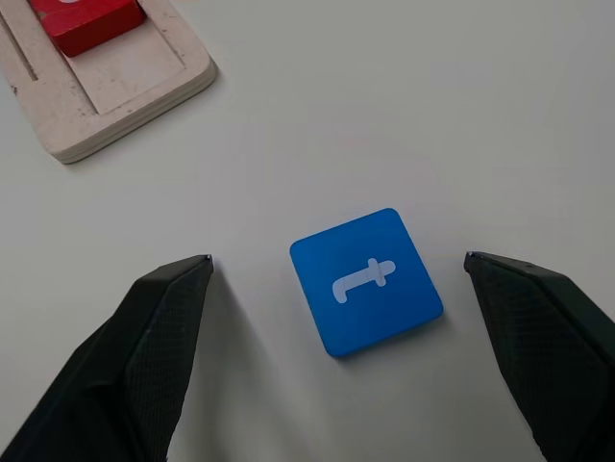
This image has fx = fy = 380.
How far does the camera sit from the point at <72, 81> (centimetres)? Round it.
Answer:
12
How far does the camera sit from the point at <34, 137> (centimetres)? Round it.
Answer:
13
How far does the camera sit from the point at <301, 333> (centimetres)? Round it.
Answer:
10
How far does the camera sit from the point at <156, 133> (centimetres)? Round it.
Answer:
13
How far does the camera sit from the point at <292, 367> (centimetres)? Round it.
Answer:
10
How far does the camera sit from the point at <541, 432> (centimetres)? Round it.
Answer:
7
